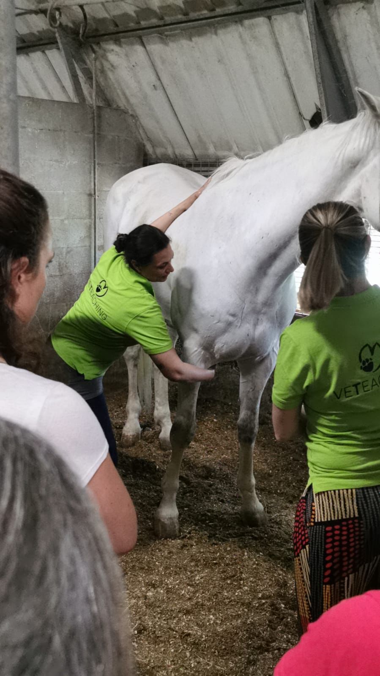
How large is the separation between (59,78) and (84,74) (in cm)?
50

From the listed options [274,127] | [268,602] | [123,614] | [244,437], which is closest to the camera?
[123,614]

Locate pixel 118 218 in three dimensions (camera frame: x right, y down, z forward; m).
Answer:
(-0.43, -0.73, 3.67)

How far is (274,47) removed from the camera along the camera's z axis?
11.0ft

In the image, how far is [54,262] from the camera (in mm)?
4430

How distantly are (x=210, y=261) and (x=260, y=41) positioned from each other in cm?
164

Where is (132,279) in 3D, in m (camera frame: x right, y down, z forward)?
(-0.21, -0.22, 2.22)

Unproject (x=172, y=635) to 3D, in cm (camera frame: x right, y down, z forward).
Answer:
(-6, 104, 209)

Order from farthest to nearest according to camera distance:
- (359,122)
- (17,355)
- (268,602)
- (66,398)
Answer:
(268,602), (359,122), (17,355), (66,398)

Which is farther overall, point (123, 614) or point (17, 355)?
point (17, 355)

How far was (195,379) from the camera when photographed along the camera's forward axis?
7.43ft

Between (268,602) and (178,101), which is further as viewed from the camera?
(178,101)

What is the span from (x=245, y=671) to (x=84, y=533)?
180 centimetres

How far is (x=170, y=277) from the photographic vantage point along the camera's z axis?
2766 mm

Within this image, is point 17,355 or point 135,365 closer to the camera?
point 17,355

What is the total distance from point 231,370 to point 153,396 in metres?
0.64

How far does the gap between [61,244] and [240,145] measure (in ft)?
4.88

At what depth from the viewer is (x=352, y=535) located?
4.61 ft

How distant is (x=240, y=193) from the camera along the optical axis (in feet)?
7.95

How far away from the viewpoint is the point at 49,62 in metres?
4.85

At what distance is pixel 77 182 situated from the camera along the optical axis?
4453 mm

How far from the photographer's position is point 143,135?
4672 mm

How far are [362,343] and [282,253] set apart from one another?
0.97 metres
